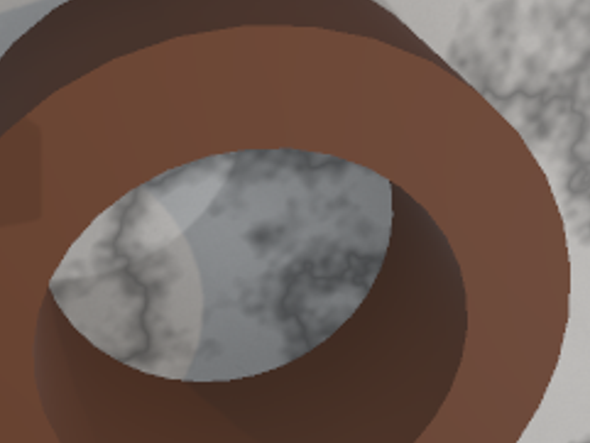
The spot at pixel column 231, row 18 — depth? 15.9 cm
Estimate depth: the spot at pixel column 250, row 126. 16.1 cm
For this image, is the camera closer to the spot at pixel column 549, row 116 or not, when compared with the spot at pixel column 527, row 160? No
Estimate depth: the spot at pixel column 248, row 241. 22.4 cm
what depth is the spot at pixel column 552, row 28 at 21.7 cm
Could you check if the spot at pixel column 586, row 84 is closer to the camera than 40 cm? Yes
